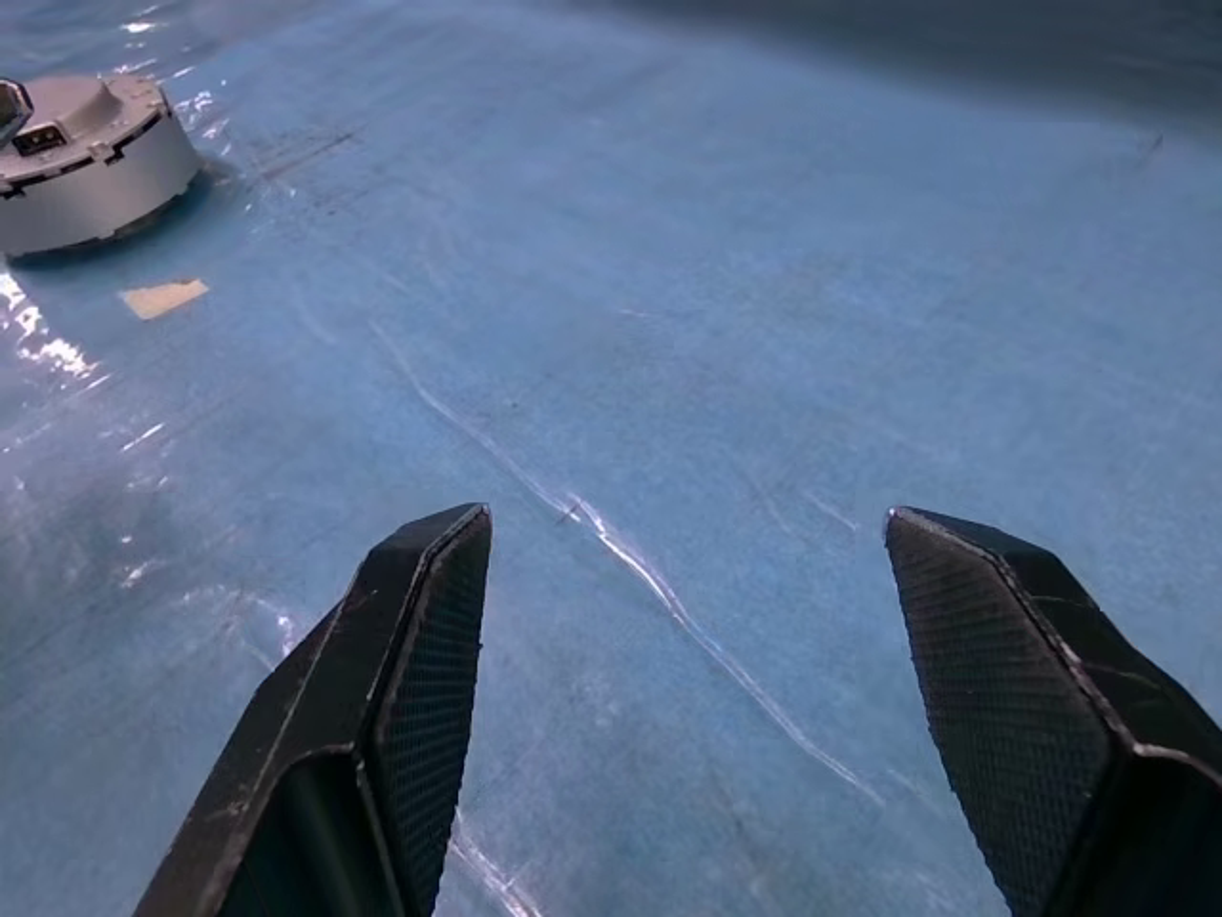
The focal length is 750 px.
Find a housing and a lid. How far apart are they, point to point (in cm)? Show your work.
Housing: at (86, 184), depth ≈ 29.3 cm
Lid: at (75, 113), depth ≈ 29.3 cm
Difference across the image ≈ 2.8 cm
Depth difference = 29.3 − 29.3 = 0.0 cm
Total distance = √(difference across the image² + depth difference²) = √(2.8² + 0.0²) = 2.8 cm
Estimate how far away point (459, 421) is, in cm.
21.1
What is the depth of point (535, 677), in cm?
16.1
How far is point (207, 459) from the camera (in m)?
0.213
